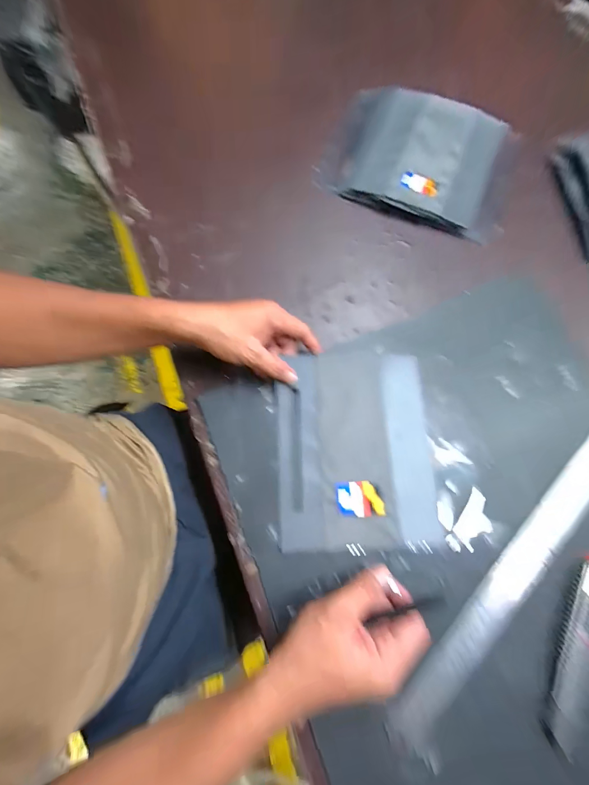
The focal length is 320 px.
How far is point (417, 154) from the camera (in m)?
0.466
